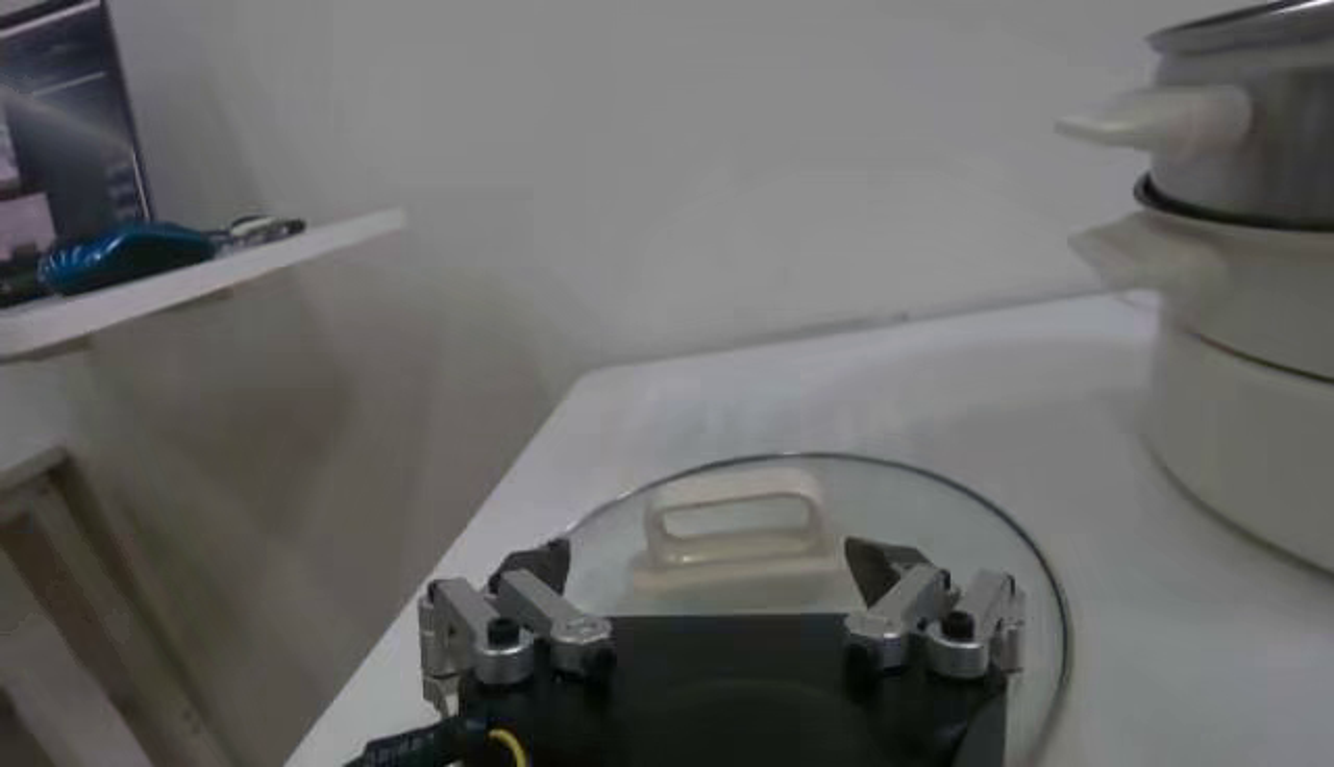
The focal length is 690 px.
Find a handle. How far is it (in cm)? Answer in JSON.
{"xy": [711, 490], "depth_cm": 32.0}
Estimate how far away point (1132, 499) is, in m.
0.354
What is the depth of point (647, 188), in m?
0.666
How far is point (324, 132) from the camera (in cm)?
69.8
